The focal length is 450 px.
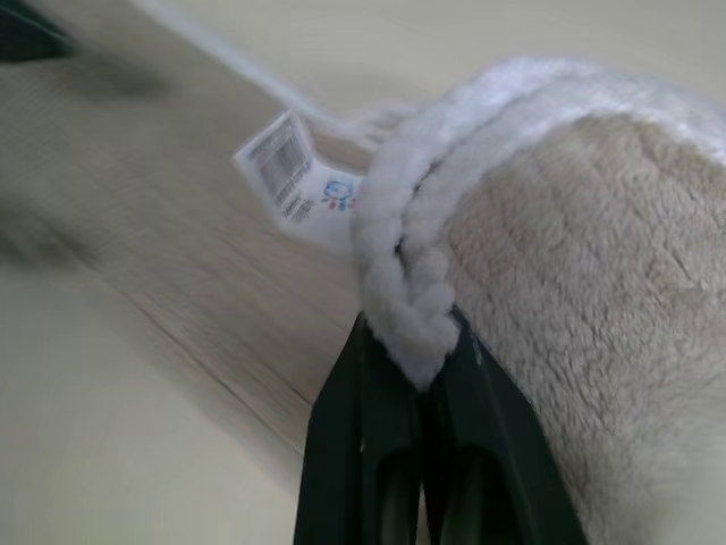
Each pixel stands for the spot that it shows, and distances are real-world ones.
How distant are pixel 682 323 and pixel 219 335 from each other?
0.114m

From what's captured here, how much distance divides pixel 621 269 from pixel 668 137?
0.028 metres

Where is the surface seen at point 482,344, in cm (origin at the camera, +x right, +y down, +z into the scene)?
(1.9, 1.1, 6.8)

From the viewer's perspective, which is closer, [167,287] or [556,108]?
[556,108]

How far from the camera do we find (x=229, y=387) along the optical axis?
12.8 centimetres

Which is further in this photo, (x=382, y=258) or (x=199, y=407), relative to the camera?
(x=199, y=407)

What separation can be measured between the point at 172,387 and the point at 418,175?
0.097 meters

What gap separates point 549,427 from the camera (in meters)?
0.081

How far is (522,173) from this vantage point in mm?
90

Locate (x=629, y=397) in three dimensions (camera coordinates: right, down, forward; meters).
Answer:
(0.051, 0.023, 0.083)

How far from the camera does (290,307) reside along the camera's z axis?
13.4 centimetres

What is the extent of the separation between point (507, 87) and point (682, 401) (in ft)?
0.221

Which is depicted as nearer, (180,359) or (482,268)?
(482,268)

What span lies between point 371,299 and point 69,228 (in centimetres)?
13.2

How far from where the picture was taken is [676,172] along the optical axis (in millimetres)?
87

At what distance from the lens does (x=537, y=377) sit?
0.273 feet

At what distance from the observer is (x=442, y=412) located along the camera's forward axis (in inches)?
2.42

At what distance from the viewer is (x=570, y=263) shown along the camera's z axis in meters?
0.087

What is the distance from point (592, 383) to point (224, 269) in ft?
0.345

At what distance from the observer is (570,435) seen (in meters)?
0.081

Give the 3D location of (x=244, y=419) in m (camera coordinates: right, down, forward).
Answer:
(-0.032, 0.041, 0.125)
